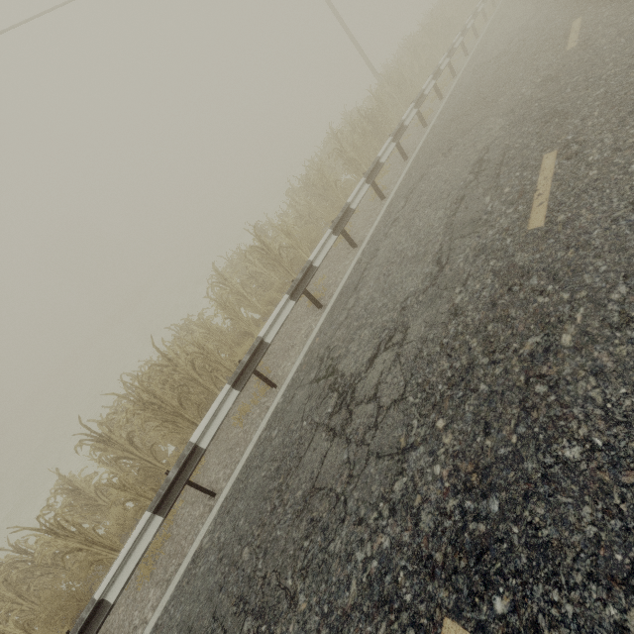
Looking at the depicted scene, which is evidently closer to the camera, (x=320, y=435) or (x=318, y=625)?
(x=318, y=625)

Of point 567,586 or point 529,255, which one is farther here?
point 529,255

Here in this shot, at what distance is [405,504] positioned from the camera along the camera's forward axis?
111 inches

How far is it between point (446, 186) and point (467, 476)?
558 cm

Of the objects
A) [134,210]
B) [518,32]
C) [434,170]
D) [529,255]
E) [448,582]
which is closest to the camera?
[448,582]

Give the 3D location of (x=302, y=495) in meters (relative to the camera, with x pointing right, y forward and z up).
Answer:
(-0.17, 3.70, -2.09)

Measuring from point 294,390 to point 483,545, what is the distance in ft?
11.3

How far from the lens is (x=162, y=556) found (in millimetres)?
5074

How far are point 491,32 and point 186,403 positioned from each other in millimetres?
17194

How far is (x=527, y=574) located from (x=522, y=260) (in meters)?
3.10

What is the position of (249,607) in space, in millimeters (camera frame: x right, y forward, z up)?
(-690, 3223, -2956)

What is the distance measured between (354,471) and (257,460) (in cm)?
195

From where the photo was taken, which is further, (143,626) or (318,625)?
(143,626)

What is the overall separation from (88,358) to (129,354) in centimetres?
2940

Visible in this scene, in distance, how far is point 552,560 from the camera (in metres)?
2.02

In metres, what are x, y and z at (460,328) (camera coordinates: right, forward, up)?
(1.69, 3.73, -0.13)

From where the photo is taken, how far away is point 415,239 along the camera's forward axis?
229 inches

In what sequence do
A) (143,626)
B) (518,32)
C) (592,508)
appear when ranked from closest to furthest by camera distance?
1. (592,508)
2. (143,626)
3. (518,32)

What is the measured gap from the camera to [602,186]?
3709mm

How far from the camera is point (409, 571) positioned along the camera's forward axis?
2.48m

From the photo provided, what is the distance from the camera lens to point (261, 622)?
9.93 feet

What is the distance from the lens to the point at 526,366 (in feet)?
9.59

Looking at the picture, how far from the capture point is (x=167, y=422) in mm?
6109
